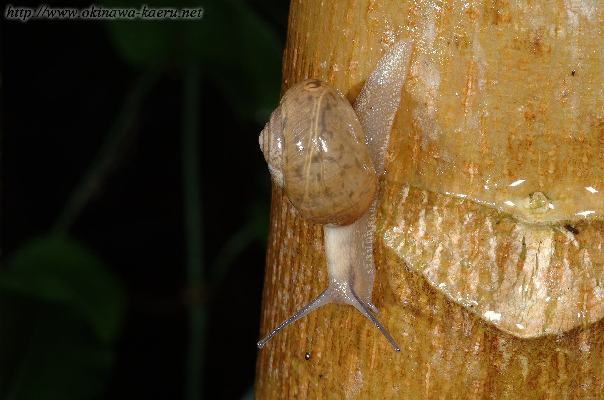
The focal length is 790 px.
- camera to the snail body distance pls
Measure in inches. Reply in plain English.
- Close to 4.2 inches.
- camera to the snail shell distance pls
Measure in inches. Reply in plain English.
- I'd say 4.2 inches.
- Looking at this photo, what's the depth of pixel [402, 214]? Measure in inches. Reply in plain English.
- Approximately 4.0 inches.
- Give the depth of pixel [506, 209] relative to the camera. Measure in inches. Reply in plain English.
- 3.9 inches from the camera.
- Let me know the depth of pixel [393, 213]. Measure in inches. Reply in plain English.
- That's 4.0 inches.
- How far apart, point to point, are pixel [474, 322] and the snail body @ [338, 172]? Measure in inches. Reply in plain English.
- My estimate is 1.0 inches.
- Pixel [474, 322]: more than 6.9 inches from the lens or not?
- No
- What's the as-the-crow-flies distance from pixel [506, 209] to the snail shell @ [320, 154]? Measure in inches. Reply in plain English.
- 1.0 inches or so.
